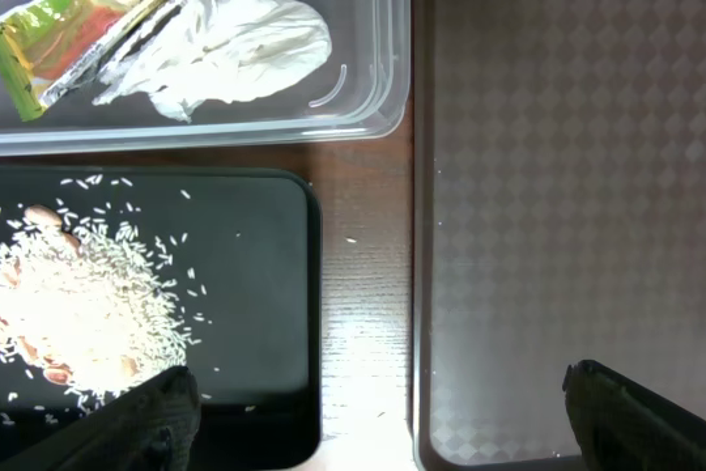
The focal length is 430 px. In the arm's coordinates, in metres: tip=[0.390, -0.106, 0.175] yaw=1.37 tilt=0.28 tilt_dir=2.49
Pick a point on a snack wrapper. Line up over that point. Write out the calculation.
Snack wrapper: at (51, 38)
Spot straight below the gripper: (341, 230)
Gap right in the picture ≈ -0.142 m
Gap up in the picture ≈ 0.103 m
Picture right, in the arm's axes = (cos(yaw), sin(yaw)) = (cos(1.37), sin(1.37)) = (0.199, 0.980)
Picture up, in the arm's axes = (-sin(yaw), cos(yaw)) = (-0.980, 0.199)
Move = gap right * picture right + gap up * picture up = -0.142 * (0.199, 0.980) + 0.103 * (-0.980, 0.199) = (-0.129, -0.119) m
New position = tip + move = (0.390, -0.106) + (-0.129, -0.119) = (0.261, -0.225) m
Distance to move = sqrt((-0.129)^2 + (-0.119)^2) = 0.176 m
Lined up before moving (within 0.02 m)? 0.176 >= 0.02, so no
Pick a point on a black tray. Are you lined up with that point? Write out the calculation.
Black tray: at (249, 217)
Spot straight below the gripper: (341, 230)
Gap right in the picture ≈ -0.057 m
Gap up in the picture ≈ 0.009 m
Picture right, in the arm's axes = (cos(yaw), sin(yaw)) = (cos(1.37), sin(1.37)) = (0.199, 0.980)
Picture up, in the arm's axes = (-sin(yaw), cos(yaw)) = (-0.980, 0.199)
Move = gap right * picture right + gap up * picture up = -0.057 * (0.199, 0.980) + 0.009 * (-0.980, 0.199) = (-0.020, -0.054) m
New position = tip + move = (0.390, -0.106) + (-0.020, -0.054) = (0.370, -0.160) m
Distance to move = sqrt((-0.020)^2 + (-0.054)^2) = 0.058 m
Lined up (within 0.02 m)? 0.058 >= 0.02, so no
